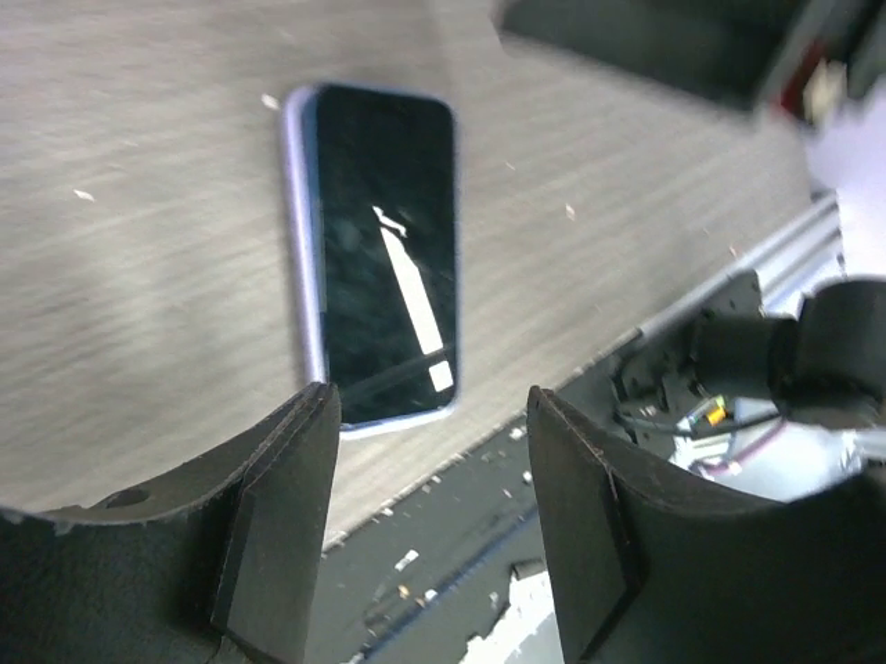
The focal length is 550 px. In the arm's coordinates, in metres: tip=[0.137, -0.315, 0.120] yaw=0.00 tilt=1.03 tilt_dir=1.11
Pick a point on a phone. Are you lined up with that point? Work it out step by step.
Phone: pixel (370, 152)
Going straight down, the gripper lands at: (289, 377)
Error right in the image ≈ 0.030 m
Error up in the image ≈ 0.098 m
Image right, in the arm's axes = (cos(yaw), sin(yaw)) = (cos(0.00), sin(0.00)) = (1.000, 0.000)
Image up, in the arm's axes = (-sin(yaw), cos(yaw)) = (0.000, 1.000)
Move = error right × image right + error up × image up = 0.030 × (1.000, 0.000) + 0.098 × (0.000, 1.000) = (0.030, 0.098) m
Target = tip + move = (0.137, -0.315) + (0.030, 0.098) = (0.167, -0.217) m
Length of the move = √(0.030² + 0.098²) = 0.102 m
Lined up (within 0.02 m)? 0.102 ≥ 0.02, so no
